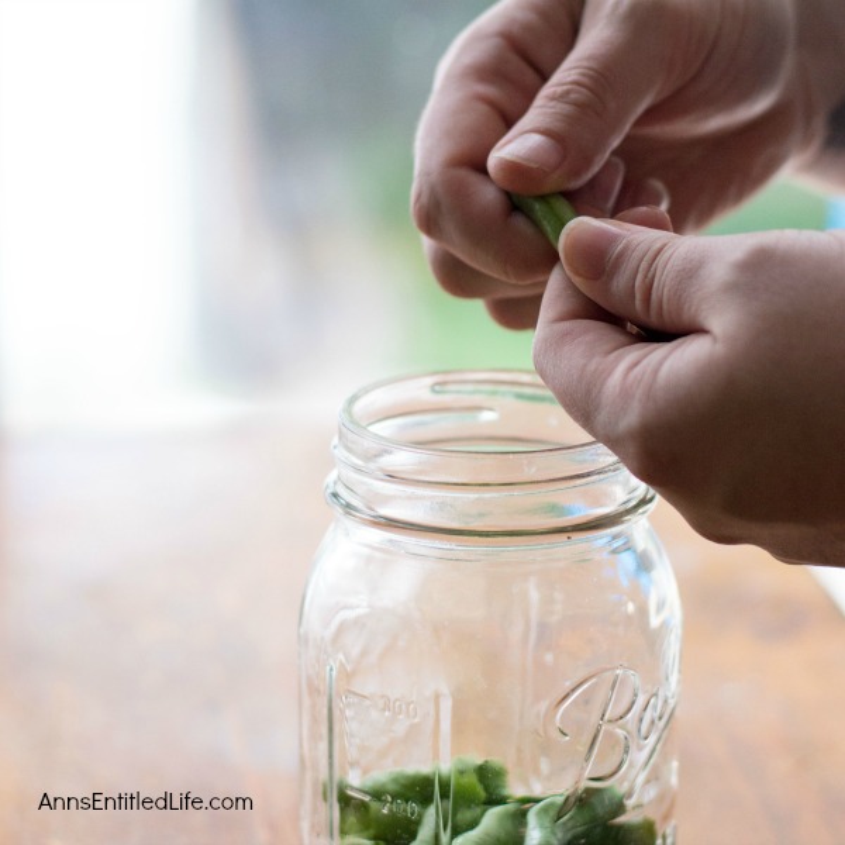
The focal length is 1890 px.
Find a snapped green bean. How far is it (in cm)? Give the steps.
Pixel: (547, 213)
Edge pixels: (511, 193), (566, 223)
Span in pixels = √((566 - 511)² + (223 - 193)²) = 63 px
Real span ≈ 1.7 cm
Depth = focal length · real span / span in pixels = 1890 · 1.7 / 63 = 51.0 cm
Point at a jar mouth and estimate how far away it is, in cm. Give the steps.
Pixel: (476, 461)
Edge pixels: (335, 441), (651, 492)
Span in pixels = √((651 - 335)² + (492 - 441)²) = 320 px
Real span ≈ 8.1 cm
Depth = focal length · real span / span in pixels = 1890 · 8.1 / 320 = 47.8 cm
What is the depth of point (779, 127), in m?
0.629
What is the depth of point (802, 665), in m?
0.628
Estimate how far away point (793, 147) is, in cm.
64.1
